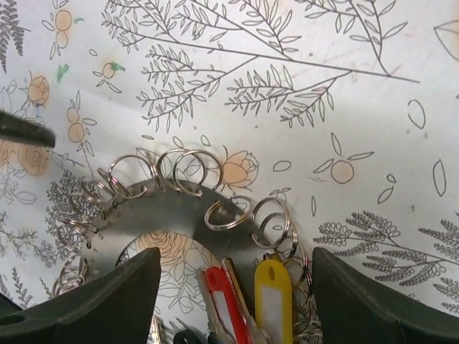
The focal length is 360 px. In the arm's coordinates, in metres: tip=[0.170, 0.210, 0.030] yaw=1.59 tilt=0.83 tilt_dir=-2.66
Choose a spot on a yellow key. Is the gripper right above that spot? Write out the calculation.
Yellow key: pixel (272, 283)
Going straight down, the gripper lands at: (251, 247)
Offset right in the image ~ 0.014 m
Offset up in the image ~ -0.012 m
Image right, in the arm's axes = (cos(yaw), sin(yaw)) = (cos(1.59), sin(1.59)) = (-0.019, 1.000)
Image up, in the arm's axes = (-sin(yaw), cos(yaw)) = (-1.000, -0.019)
Move = offset right * image right + offset up * image up = 0.014 * (-0.019, 1.000) + (-0.012) * (-1.000, -0.019) = (0.012, 0.014) m
Goal = tip + move = (0.170, 0.210) + (0.012, 0.014) = (0.182, 0.224) m
Distance to move = sqrt(0.012**2 + 0.014**2) = 0.018 m
Lined up (within 0.02 m)? 0.018 < 0.02, so yes
